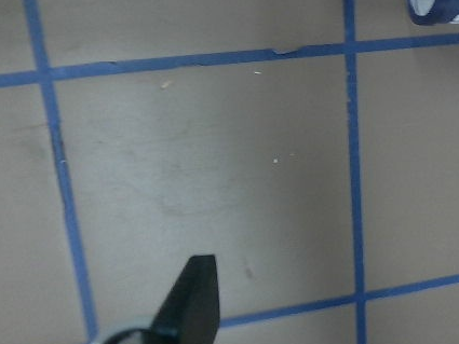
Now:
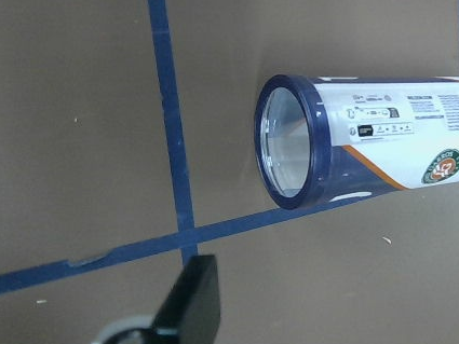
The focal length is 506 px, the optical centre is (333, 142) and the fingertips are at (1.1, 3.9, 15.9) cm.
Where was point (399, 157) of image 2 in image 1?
out of view
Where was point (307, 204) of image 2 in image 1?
[435, 17]
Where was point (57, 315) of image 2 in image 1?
[266, 84]
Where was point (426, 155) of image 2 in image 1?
out of view
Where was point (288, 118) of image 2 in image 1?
out of view
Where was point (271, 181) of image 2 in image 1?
[412, 6]
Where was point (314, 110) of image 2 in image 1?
out of view
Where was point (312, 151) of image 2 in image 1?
out of view
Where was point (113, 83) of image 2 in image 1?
out of view
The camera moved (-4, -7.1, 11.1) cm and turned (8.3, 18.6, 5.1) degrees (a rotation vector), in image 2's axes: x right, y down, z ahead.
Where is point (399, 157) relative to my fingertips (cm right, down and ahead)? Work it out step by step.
In image 1: out of view, so can't triangulate
Depth ≈ 28.6 cm
Right of the camera = (x - centre x) × depth / focal length = (399 - 333) × 28.6 / 506 = 3.7 cm
Down from the camera = (y - centre y) × depth / focal length = (157 - 142) × 28.6 / 506 = 0.8 cm
Offset = (right, down, depth) - fingertips = (3.7, 0.8, 28.6) - (1.1, 3.9, 15.9) = (2.6, -3.1, 12.7) cm
Between the fingers? no
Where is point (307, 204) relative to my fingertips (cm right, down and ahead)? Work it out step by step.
In image 1: (435, 17)
Lens distortion: small
With the camera's turn undone = (435, 17) rotated by (-8.3, -18.6, -5.1) degrees = (261, 93)
Shift in y = 93 - 204 = -111 px
Pixels from centre = 93 - 142 = -49 px
Depth = (focal length × move down - pixels from centre × move ahead) / shift = (506 × (-7.1) - (-49) × 11.1) / (-111) = (-3592.6 - (-543.9)) / (-111) = -3048.7 / (-111) = 27.5 cm
Right of the camera = (x - centre x) × depth / focal length = (307 - 333) × 27.5 / 506 = -1.4 cm
Down from the camera = (y - centre y) × depth / focal length = (204 - 142) × 27.5 / 506 = 3.4 cm
Offset = (right, down, depth) - fingertips = (-1.4, 3.4, 27.5) - (1.1, 3.9, 15.9) = (-2.5, -0.5, 11.6) cm
Between the fingers? no
